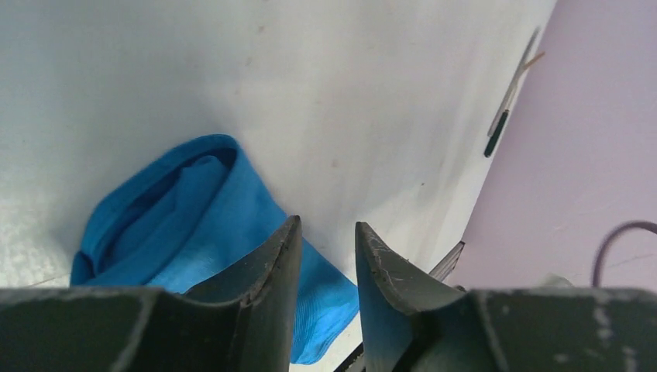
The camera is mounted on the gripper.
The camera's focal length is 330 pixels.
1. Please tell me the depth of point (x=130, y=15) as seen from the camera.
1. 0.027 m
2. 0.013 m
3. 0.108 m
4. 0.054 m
3.
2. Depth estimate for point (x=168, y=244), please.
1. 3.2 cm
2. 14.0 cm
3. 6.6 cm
2.
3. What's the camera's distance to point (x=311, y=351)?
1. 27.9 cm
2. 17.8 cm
1.
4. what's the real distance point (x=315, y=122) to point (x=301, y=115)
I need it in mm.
15 mm.
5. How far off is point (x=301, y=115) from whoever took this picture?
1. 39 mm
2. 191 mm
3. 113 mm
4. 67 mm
2.
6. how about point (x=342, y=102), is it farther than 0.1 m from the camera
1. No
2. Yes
2.
